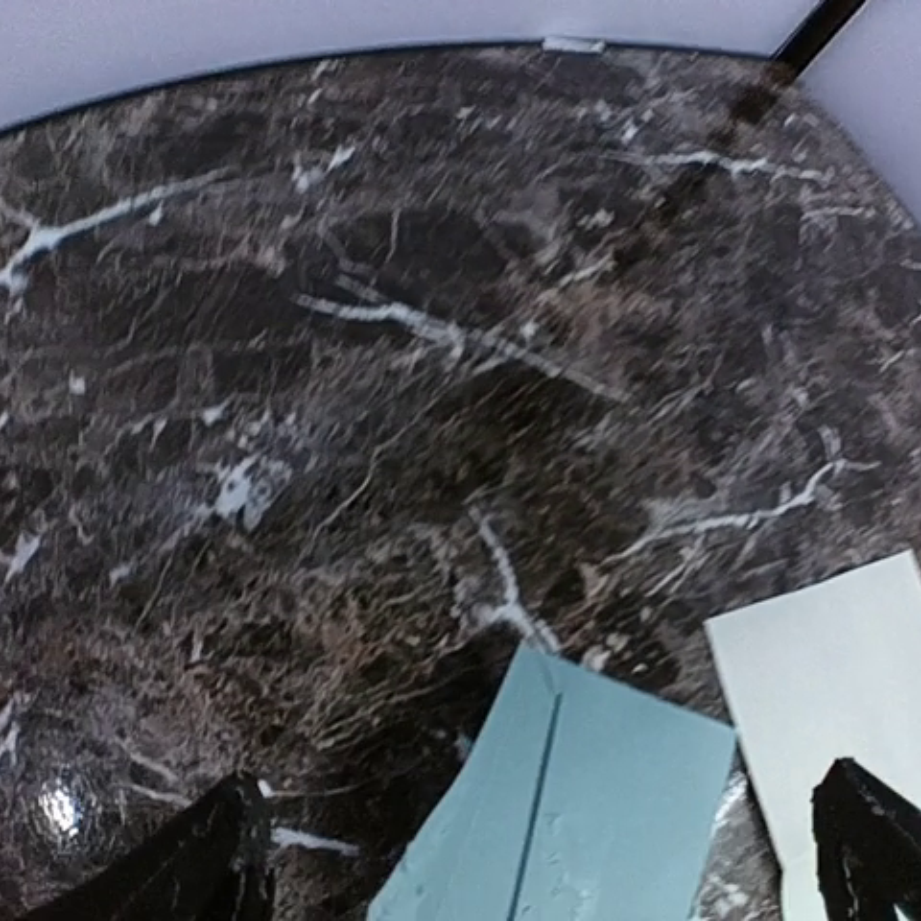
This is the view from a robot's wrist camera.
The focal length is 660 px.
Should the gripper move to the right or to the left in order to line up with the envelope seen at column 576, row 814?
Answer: right
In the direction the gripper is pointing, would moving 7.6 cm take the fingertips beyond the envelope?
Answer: no
